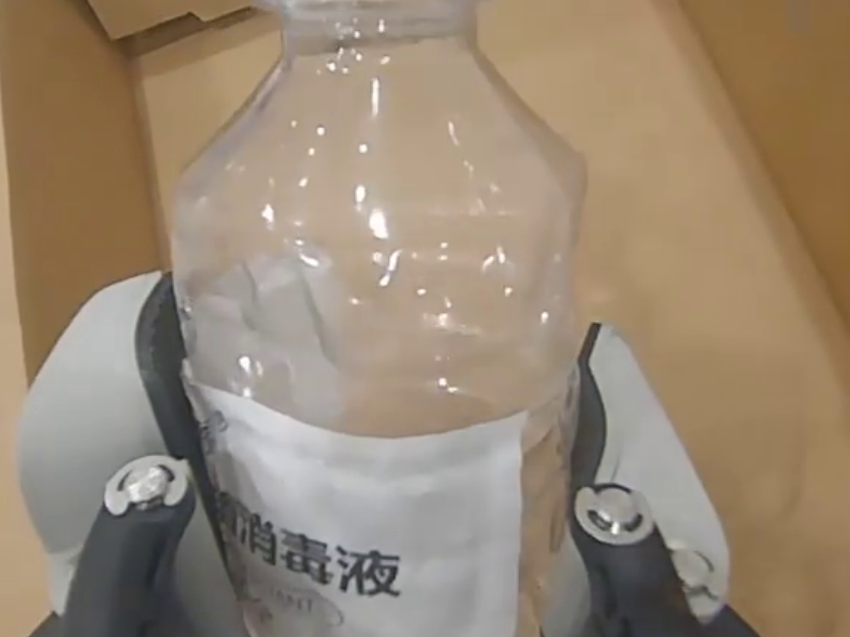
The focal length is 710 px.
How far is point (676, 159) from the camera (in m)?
0.228
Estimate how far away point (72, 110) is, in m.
0.233
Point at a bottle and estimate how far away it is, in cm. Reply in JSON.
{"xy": [376, 233], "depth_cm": 9.0}
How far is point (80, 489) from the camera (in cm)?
10.0
